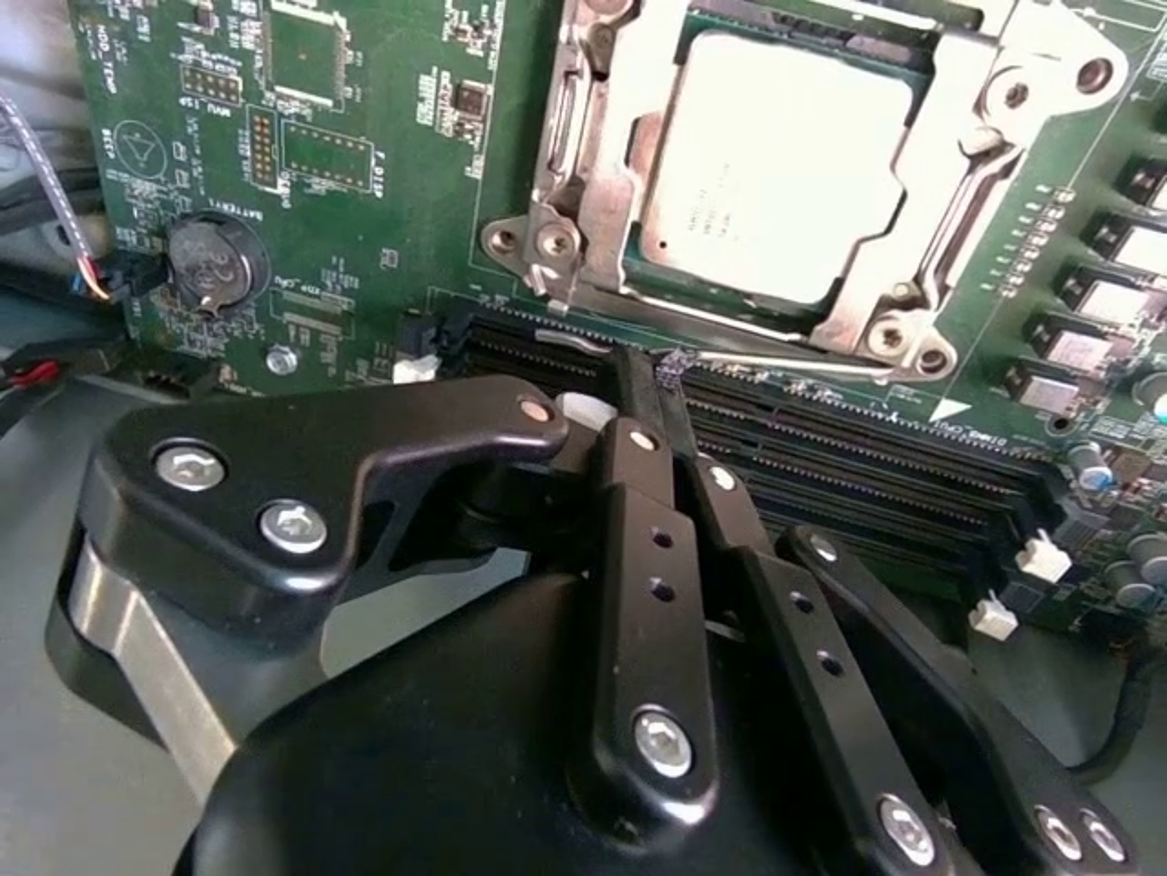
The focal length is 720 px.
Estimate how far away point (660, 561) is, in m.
0.09
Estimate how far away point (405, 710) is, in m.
0.06
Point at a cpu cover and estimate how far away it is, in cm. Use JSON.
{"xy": [952, 183], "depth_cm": 12.6}
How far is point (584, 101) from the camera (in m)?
0.13
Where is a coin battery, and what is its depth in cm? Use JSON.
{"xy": [210, 261], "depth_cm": 16.4}
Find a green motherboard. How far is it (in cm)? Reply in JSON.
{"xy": [367, 165], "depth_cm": 15.1}
